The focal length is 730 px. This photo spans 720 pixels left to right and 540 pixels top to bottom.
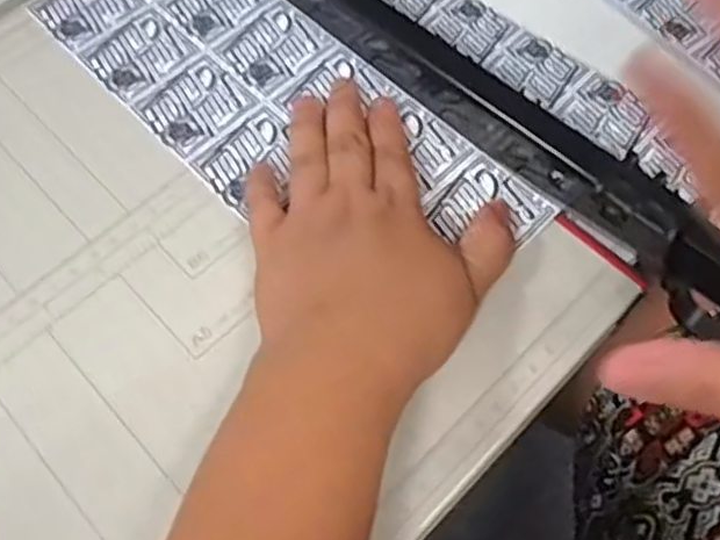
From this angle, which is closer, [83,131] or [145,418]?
[145,418]

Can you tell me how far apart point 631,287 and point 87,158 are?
9.37 inches

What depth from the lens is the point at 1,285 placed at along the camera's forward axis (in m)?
0.301

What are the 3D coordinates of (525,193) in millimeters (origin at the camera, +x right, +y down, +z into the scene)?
(70, -32, 307)

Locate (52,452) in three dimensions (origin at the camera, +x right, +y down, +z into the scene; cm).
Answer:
(-11.0, 6.5, 27.0)

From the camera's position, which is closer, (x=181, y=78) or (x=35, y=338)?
(x=35, y=338)

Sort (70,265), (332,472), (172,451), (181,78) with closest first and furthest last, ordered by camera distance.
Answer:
(332,472), (172,451), (70,265), (181,78)

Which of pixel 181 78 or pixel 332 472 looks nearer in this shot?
pixel 332 472

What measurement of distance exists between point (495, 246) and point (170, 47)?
7.46 inches

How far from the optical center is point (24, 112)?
338 millimetres

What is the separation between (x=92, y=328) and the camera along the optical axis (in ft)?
0.960

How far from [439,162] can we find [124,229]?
0.137 meters

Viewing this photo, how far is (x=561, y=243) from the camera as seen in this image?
0.298 m

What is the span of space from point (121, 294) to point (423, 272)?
12.6 cm

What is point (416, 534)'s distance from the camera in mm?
252

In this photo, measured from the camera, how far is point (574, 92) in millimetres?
364

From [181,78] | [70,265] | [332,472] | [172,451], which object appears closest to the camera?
[332,472]

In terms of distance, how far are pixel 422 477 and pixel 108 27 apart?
260 millimetres

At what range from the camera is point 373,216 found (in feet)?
0.905

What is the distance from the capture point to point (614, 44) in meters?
0.374

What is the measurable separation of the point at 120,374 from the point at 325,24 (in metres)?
0.187

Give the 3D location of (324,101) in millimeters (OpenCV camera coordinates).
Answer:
(-16, -75, 324)

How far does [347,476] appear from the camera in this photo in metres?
0.215
